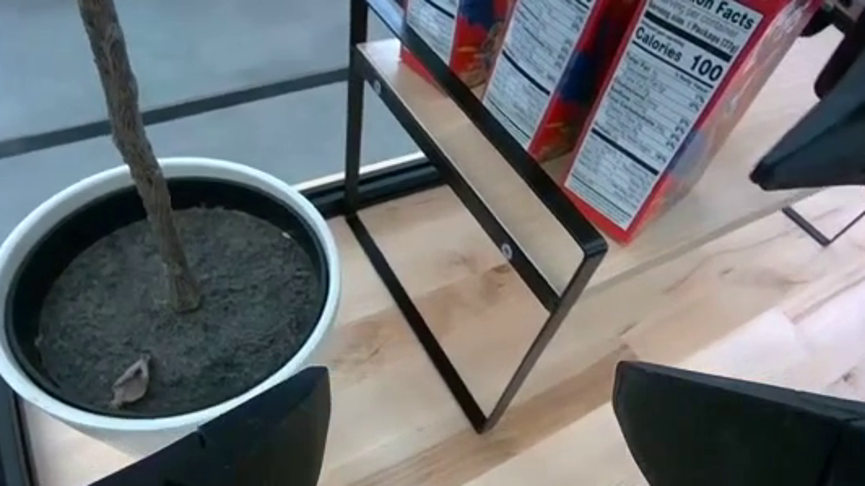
Along the gripper's pointing direction, how far is the fingertip plane from the red box at (704,46)? I need it in centimetres.
The red box at (704,46) is 8.5 cm ahead.

Give me the side offset to the white pot at (137,436), measured from the fingertips. I need it in centimetres.
Best guess: 10.5 cm to the left.

how much further does the gripper need to advance to be level with the Raisin Bran box at (565,33)
I need it in centimetres.
13.4 cm in the pointing direction.

How far would the fingers have to move in a straight line to touch the plant pot at (95,208)? I need it in centimetres.
Around 20.6 cm to the plant pot at (95,208).

